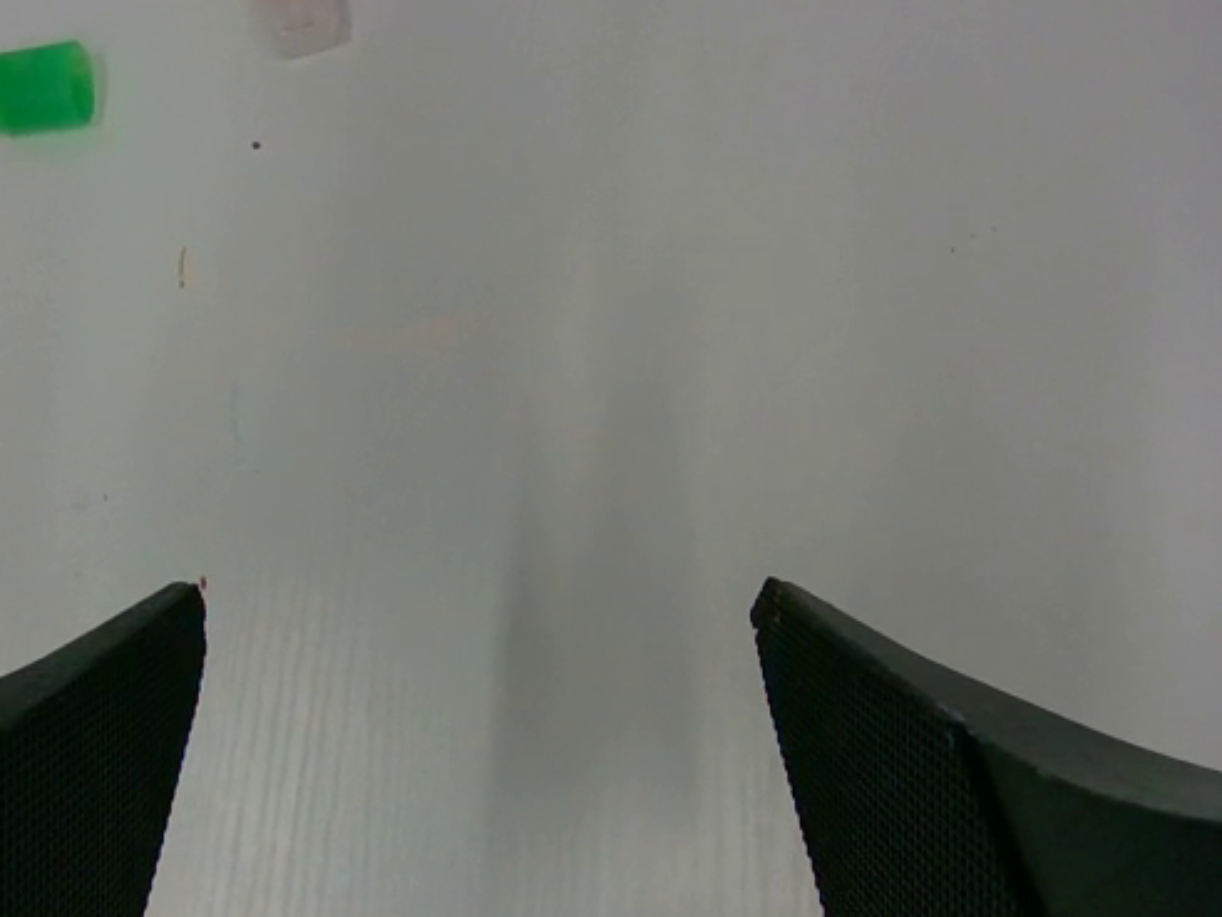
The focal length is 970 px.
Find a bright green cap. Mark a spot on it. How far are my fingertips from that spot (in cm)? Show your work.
Where the fingertips would meet: at (474, 611), depth ≈ 14.9 cm
Bright green cap: at (36, 88), depth ≈ 30.2 cm
Forward = object depth − fingertip depth = 30.2 − 14.9 = 15.3 cm
Right of the fingertips ≈ -14.0 cm
Down from the fingertips ≈ -14.2 cm
Total distance = √(forward² + right² + down²) = √(15.3² + (-14.0)² + (-14.2)²) = 25.1 cm
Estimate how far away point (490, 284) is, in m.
0.288
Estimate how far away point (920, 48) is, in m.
0.293
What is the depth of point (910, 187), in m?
0.284
